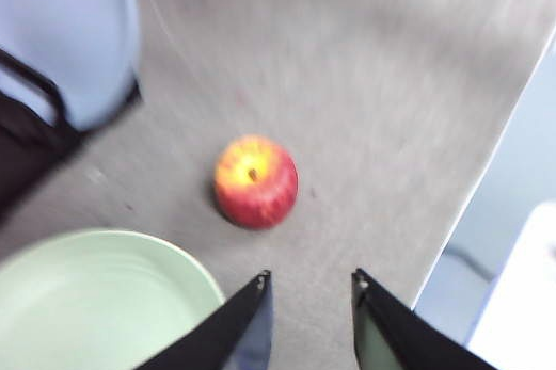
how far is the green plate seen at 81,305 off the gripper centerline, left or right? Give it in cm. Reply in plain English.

It's 17.6 cm left.

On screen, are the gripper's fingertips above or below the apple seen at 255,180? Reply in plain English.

In the frame, the gripper's fingertips are below the apple seen at 255,180.

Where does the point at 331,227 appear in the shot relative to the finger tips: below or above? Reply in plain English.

The point at 331,227 appears above the finger tips in the shot.

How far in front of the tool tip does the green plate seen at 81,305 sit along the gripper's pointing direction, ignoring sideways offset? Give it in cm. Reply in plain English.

The green plate seen at 81,305: 20.2 cm.

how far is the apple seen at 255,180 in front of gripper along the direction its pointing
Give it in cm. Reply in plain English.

Estimated 24.5 cm.

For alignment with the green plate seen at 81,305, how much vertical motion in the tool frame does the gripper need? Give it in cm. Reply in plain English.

Roughly 14.2 cm down.

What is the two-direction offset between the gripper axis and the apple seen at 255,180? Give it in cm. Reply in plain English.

To center the apple seen at 255,180 on the tool axis, the gripper moves 4.5 cm left and 5.6 cm down.

